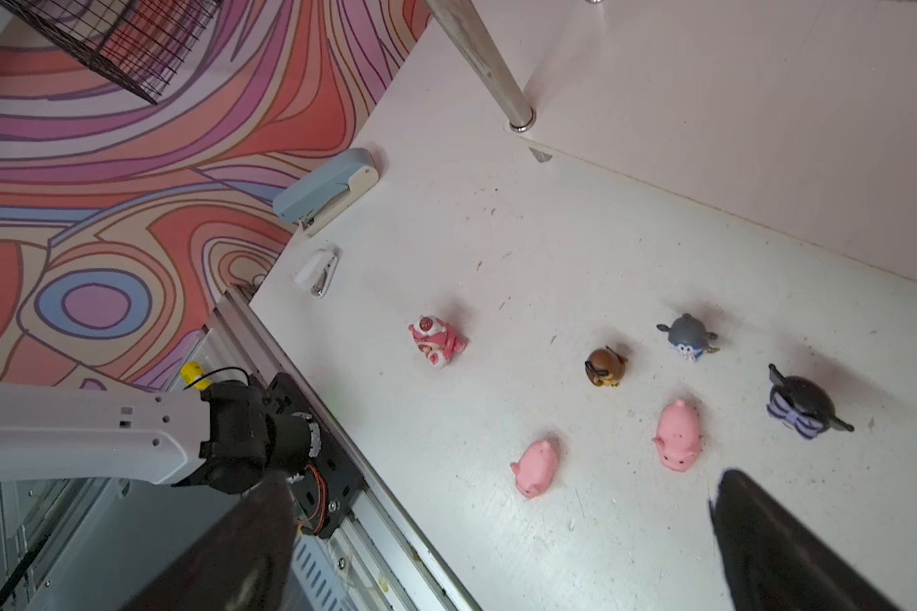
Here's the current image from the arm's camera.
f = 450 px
> Right or left: which way to slide the gripper toward the brown figurine? Reply in plain English.
From the hand's current position, the brown figurine is to the right.
> Would the brown figurine remain out ahead of the end effector after it moves 11 cm forward? Reply YES or NO.
YES.
> Sideways adjustment for the pink bear at (675, 441)? Reply in plain English.
The left/right displacement of the pink bear at (675, 441) relative to the tool tip is 13.5 cm to the right.
> Would the pink bear at (675, 441) remain out ahead of the end effector after it moves 50 cm forward? Reply YES or NO.
NO.
